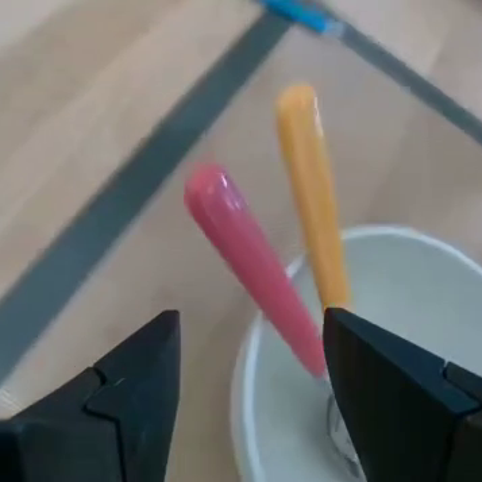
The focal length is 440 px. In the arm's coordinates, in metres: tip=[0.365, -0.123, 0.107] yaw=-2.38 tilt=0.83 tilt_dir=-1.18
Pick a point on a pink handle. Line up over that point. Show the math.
Pink handle: at (215, 203)
Spot straight below the gripper: (144, 377)
Error right in the picture ≈ -0.008 m (measured parallel to the ground, though from here the point appears right of the landing spot)
Error up in the picture ≈ 0.034 m
Picture right, in the arm's axes = (cos(yaw), sin(yaw)) = (cos(-2.38), sin(-2.38)) = (-0.724, -0.690)
Picture up, in the arm's axes = (-sin(yaw), cos(yaw)) = (0.690, -0.724)
Move = error right × picture right + error up × picture up = -0.008 × (-0.724, -0.690) + 0.034 × (0.690, -0.724) = (0.029, -0.019) m
Target = tip + move = (0.365, -0.123) + (0.029, -0.019) = (0.394, -0.142) m
Length of the move = √(0.029² + (-0.019)²) = 0.035 m
Lined up before the move (within 0.02 m)? 0.035 ≥ 0.02, so no
